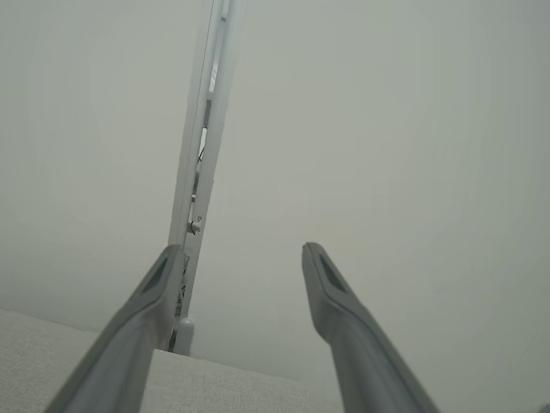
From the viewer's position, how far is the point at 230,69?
600 millimetres

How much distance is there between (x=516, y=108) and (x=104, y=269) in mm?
905

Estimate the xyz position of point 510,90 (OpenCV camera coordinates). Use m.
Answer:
(0.437, -0.216, 0.604)

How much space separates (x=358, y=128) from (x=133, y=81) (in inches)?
18.38

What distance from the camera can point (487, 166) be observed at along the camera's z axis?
0.63 m

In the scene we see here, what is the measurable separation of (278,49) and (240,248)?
0.41 m

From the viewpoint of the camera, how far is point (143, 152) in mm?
609

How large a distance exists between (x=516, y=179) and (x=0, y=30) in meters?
1.10

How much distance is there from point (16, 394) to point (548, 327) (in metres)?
0.96

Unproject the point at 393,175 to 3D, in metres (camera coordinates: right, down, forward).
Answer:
(0.234, -0.060, 0.631)

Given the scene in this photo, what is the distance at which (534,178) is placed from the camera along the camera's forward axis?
62.9cm

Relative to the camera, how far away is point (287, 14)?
580 millimetres

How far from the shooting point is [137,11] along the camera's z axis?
0.57 meters

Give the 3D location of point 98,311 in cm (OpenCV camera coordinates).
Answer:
(-41.4, 24.7, 63.2)

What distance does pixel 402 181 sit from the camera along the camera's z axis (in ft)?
2.07

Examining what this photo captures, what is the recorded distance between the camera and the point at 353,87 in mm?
607

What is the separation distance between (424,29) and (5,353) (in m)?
0.85

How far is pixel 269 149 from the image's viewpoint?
24.53 inches
